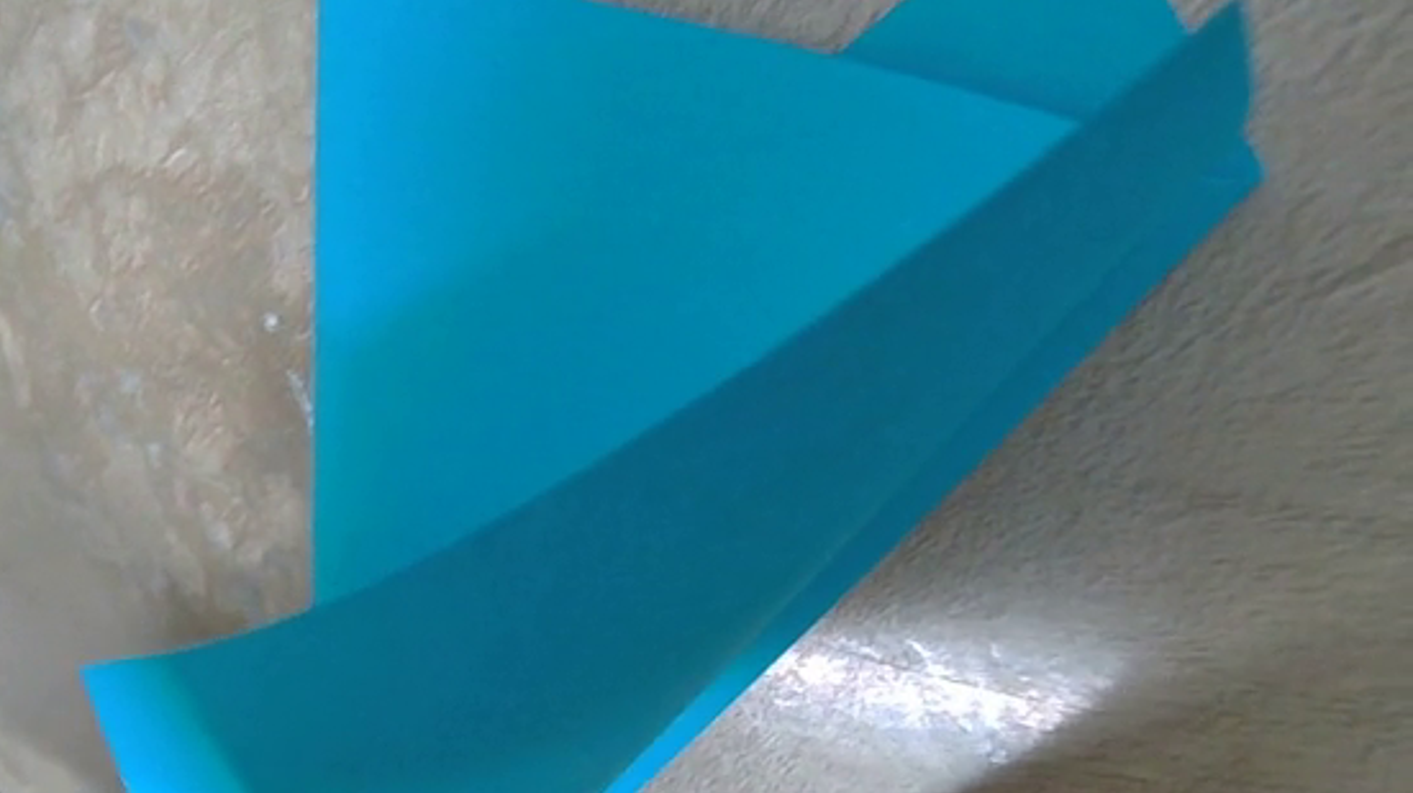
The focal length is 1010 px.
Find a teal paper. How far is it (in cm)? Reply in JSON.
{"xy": [685, 301], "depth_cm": 7.8}
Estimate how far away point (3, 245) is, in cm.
14.4
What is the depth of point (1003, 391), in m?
0.07
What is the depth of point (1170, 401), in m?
0.06
